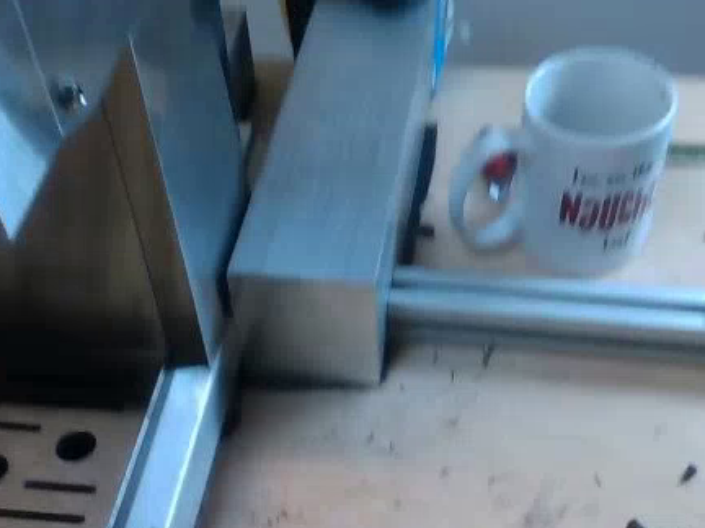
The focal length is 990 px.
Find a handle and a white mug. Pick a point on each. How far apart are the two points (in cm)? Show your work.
Handle: pixel (492, 142), depth ≈ 54.2 cm
White mug: pixel (589, 145), depth ≈ 52.2 cm
Difference in the image plane ≈ 4.8 cm
Depth difference = 54.2 − 52.2 = 2.0 cm
Total distance = √(difference in the image plane² + depth difference²) = √(4.8² + 2.0²) = 5.2 cm
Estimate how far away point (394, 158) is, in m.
0.547
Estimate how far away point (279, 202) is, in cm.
52.9
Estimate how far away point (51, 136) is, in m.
0.320
